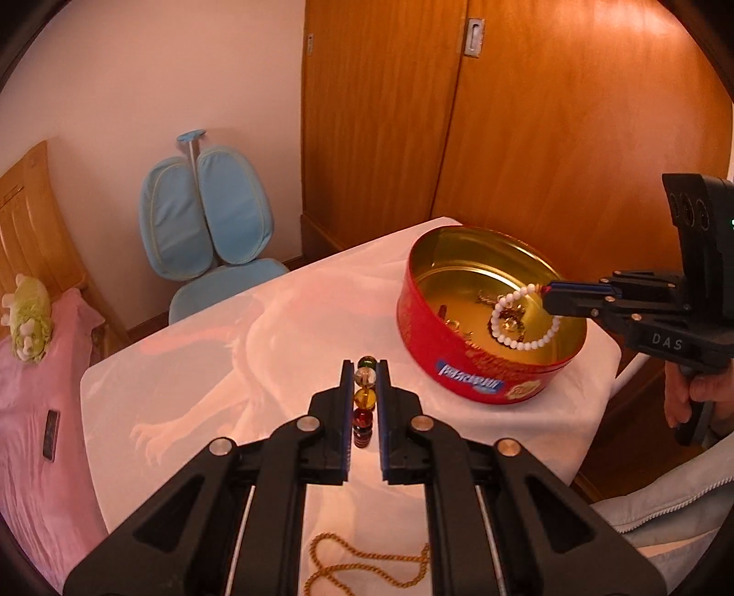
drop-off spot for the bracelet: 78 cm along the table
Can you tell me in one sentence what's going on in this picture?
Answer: Two black grippers are handling beaded jewelry over a cloth-covered table with an open red tin on it, in a room with a blue chair and wooden doors.
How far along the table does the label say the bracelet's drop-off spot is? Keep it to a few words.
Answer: 78 cm
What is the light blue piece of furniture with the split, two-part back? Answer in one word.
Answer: Chair
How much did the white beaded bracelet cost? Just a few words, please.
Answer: Can't tell from the photo
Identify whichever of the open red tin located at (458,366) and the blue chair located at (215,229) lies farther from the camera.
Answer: blue chair
